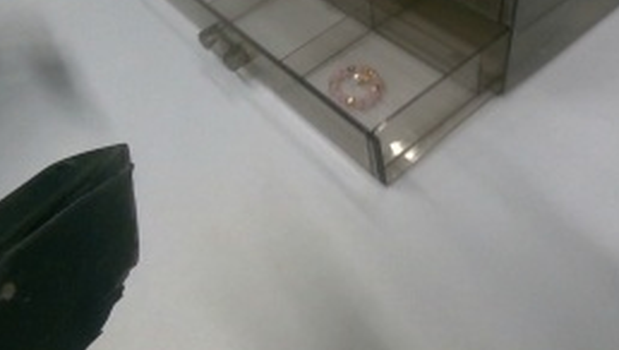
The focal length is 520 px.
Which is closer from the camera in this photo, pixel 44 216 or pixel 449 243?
pixel 44 216

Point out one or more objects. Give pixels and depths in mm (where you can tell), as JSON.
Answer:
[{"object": "pulled-out drawer", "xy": [308, 53], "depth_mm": 270}, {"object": "pink ring", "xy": [358, 85]}]

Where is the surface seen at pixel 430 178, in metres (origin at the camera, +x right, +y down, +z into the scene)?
(0.050, 0.001, 0.214)

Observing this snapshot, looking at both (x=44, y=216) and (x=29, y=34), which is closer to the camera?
(x=44, y=216)

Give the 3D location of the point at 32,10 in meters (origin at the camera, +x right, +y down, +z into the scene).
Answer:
(-0.185, -0.110, 0.348)

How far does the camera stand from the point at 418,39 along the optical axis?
26.3 centimetres

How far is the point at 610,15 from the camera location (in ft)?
0.83

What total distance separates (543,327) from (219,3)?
0.786 ft

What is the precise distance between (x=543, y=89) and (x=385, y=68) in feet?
0.25

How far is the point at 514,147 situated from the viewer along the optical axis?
21.6 centimetres

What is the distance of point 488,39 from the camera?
21.1 cm

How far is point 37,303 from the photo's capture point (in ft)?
0.21

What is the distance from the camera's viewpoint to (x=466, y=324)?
0.18 meters

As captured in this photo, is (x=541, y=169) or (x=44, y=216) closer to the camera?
(x=44, y=216)

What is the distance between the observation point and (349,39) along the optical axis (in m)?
0.27

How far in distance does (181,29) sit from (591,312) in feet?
0.83

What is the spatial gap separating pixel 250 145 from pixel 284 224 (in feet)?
0.16

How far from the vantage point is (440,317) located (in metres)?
0.18
